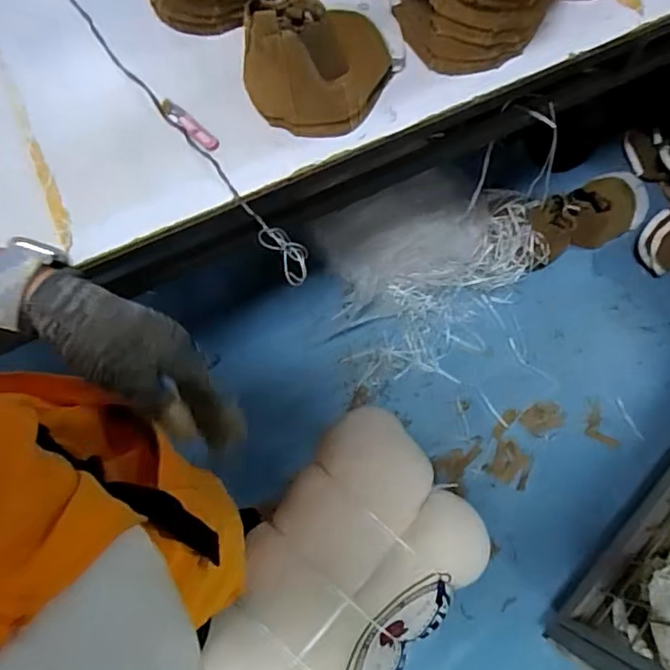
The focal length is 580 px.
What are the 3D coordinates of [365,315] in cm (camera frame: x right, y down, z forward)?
(8.3, -5.2, 153.2)

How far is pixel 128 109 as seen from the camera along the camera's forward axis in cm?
85.8

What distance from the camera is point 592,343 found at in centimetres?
153.8

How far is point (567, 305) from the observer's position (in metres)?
1.57

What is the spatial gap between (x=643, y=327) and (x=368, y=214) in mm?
808

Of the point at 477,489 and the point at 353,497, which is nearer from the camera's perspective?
the point at 353,497

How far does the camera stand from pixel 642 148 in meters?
1.65

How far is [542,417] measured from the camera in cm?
146.3

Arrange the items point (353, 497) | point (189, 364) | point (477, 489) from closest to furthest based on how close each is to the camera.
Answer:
point (189, 364) → point (353, 497) → point (477, 489)

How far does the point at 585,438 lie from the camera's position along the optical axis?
4.761 feet

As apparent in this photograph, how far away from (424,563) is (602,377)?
879mm

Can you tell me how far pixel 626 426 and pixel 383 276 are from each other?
73.4 centimetres

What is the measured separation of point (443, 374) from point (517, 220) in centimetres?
45.4

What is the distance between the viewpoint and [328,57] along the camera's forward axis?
699mm

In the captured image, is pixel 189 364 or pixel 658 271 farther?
pixel 658 271

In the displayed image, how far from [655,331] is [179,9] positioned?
4.490 ft

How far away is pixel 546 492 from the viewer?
1404mm

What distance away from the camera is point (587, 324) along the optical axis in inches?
61.07

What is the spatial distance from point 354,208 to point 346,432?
0.73 m

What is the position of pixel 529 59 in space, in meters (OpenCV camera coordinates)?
(0.286, -0.405, 0.826)

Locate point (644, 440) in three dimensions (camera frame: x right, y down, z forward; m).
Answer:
(0.777, 0.265, 1.414)

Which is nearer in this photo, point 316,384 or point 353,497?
point 353,497

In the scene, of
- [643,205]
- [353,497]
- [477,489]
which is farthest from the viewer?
[643,205]
